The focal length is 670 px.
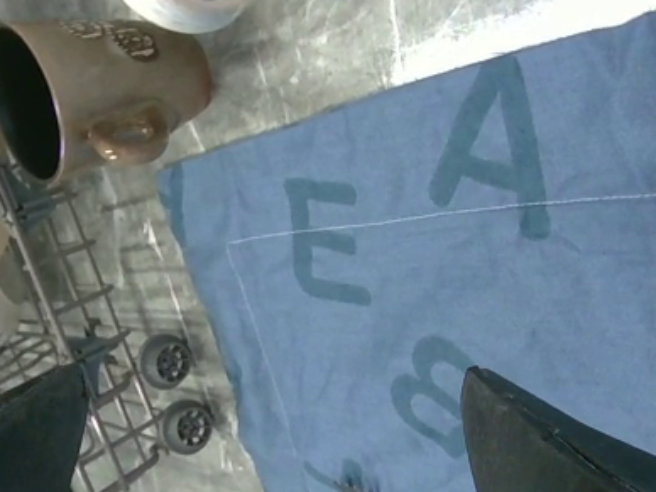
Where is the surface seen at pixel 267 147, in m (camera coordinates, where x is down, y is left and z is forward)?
(-0.044, 0.028, 0.307)

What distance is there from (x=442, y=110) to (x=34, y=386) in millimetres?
169

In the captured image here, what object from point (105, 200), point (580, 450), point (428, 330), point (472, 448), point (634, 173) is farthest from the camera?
point (105, 200)

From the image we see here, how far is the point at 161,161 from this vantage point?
14.82 inches

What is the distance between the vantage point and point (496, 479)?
0.123 meters

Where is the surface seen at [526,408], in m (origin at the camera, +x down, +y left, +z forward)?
(0.028, -0.034, 0.115)

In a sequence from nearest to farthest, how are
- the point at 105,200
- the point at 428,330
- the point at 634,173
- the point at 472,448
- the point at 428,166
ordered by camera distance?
1. the point at 472,448
2. the point at 634,173
3. the point at 428,166
4. the point at 428,330
5. the point at 105,200

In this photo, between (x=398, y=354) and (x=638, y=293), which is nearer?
(x=638, y=293)

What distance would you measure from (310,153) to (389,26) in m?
0.066

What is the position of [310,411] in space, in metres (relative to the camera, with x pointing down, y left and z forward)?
(0.088, 0.009, 0.345)

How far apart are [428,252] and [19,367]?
1.784ft

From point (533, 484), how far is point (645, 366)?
130mm

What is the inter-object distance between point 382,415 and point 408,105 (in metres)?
0.142

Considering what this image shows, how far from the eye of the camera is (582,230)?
0.215 metres

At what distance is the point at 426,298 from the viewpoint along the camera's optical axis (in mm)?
268

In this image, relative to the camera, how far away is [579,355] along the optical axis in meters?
0.229

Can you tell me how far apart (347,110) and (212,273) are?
0.139 m

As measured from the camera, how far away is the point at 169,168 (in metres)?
0.365

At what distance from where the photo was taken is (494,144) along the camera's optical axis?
0.752 ft

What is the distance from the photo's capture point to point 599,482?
3.25 inches

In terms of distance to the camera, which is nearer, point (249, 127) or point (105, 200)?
point (249, 127)

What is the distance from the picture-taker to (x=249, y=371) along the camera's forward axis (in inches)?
14.50
